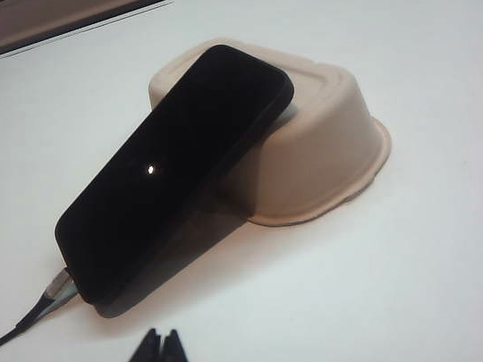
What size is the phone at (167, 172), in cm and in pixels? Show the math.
Real size ≈ 16.5 cm
Edges: (74, 280), (264, 61)
Apparent size = √((264 − 74)² + (280 − 61)²) = 290 px
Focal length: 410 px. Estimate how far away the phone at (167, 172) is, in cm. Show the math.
Distance from the camera = focal length × real size ÷ apparent size = 410 × 16.5 ÷ 290 = 23.3 cm
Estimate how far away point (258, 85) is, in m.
0.22
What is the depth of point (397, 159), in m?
0.25
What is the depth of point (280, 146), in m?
0.22
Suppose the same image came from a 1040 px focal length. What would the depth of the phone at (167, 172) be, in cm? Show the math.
Distance from the camera = focal length × real size ÷ apparent size = 1040 × 16.5 ÷ 290 = 59.2 cm
